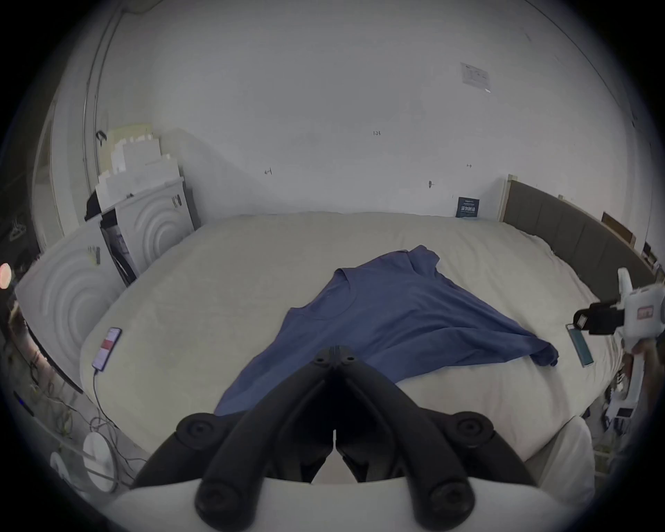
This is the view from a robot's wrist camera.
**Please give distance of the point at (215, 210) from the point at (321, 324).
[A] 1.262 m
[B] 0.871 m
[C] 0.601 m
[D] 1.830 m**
[A] 1.262 m

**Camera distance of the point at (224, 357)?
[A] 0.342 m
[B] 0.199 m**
[A] 0.342 m

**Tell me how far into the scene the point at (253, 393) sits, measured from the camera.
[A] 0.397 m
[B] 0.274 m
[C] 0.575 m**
[B] 0.274 m

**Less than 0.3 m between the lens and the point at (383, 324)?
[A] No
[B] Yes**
[A] No

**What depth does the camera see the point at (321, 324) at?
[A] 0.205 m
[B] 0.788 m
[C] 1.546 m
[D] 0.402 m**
[D] 0.402 m

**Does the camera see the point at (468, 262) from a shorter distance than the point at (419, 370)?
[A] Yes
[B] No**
[B] No

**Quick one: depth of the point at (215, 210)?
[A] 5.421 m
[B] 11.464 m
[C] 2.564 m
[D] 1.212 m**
[D] 1.212 m

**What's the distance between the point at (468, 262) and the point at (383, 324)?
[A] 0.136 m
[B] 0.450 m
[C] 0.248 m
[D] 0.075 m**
[B] 0.450 m

